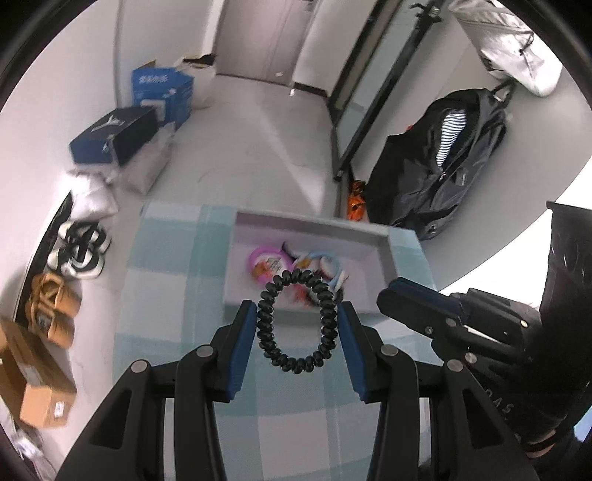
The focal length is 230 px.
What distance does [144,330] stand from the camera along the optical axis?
0.181 meters

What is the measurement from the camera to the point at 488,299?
11.8 cm

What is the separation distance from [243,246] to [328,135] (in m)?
1.421

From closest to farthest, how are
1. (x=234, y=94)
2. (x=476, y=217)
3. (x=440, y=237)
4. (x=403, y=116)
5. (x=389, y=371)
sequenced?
(x=389, y=371)
(x=476, y=217)
(x=440, y=237)
(x=403, y=116)
(x=234, y=94)

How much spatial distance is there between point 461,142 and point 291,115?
4.508 ft

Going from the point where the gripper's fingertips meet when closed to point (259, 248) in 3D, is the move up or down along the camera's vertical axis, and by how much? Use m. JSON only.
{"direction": "up", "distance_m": 0.039}

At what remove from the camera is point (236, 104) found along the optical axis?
132.6 cm

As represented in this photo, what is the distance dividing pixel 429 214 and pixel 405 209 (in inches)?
2.37

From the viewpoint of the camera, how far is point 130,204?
2.272 feet

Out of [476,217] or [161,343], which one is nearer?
[161,343]

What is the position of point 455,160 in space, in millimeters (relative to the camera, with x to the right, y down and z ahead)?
(332, -192, 360)

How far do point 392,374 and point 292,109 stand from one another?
6.010ft

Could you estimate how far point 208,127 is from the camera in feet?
3.572

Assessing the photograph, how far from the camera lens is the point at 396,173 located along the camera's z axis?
0.470m

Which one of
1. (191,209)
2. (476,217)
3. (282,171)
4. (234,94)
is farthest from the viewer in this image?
(234,94)

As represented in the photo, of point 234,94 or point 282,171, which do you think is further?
point 234,94

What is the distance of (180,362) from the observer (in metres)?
0.068

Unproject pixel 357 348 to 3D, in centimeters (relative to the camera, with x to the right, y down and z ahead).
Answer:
(2.4, 3.7, 8.0)

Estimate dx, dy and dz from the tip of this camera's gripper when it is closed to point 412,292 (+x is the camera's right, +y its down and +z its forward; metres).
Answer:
(0.072, -0.011, -0.005)

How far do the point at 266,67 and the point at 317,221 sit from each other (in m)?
2.292

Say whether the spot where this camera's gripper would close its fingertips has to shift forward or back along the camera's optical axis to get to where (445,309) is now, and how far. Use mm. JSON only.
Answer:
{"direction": "back", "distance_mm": 24}

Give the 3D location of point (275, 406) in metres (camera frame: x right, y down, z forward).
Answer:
(-0.019, 0.150, 0.187)

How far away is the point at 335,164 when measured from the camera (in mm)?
1146

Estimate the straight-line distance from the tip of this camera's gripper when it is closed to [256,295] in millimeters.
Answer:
116

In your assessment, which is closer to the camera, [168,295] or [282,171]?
[168,295]

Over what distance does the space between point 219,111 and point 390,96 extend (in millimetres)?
1044

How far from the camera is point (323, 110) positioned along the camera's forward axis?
1.687 meters
